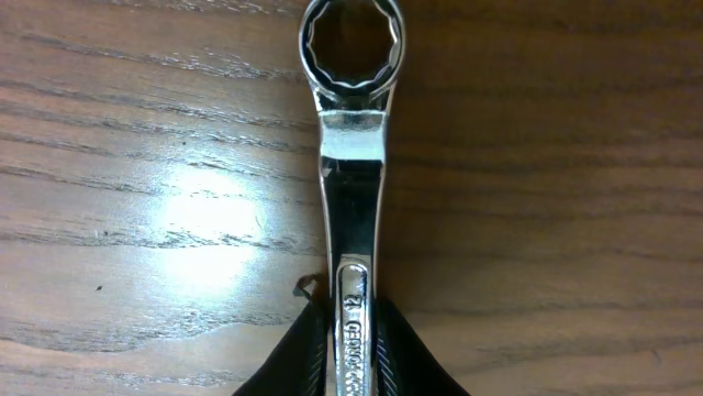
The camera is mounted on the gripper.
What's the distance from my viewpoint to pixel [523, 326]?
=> 96 millimeters.
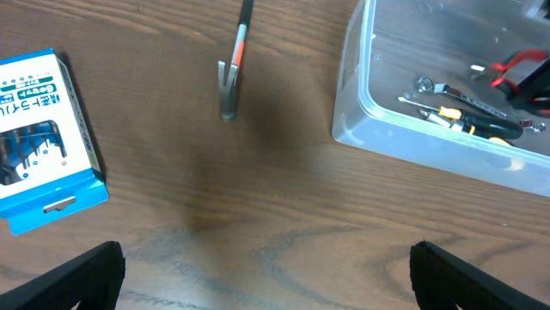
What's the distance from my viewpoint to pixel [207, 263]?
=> 244 millimeters.
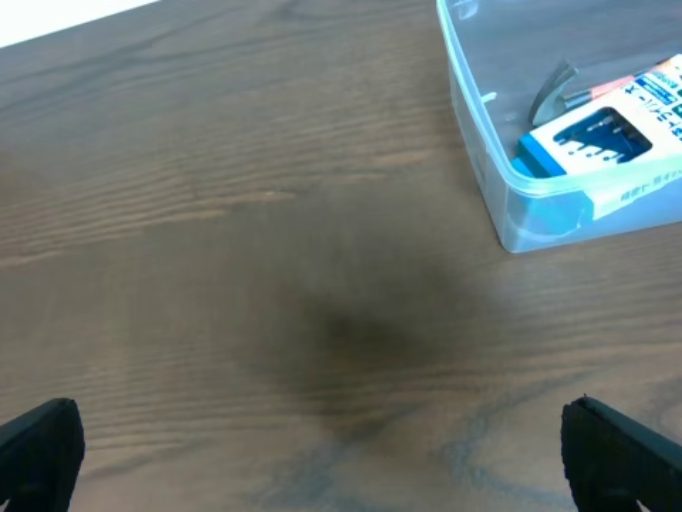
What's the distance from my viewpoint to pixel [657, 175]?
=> 230 millimeters.
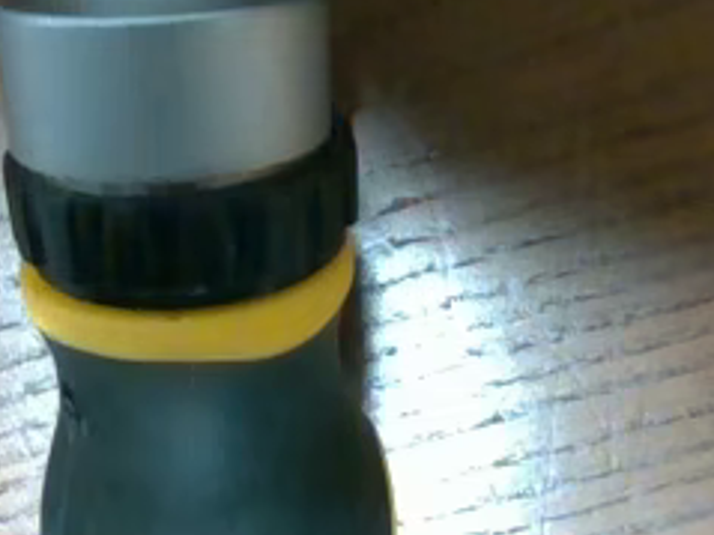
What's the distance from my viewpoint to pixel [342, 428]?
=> 71 millimeters.
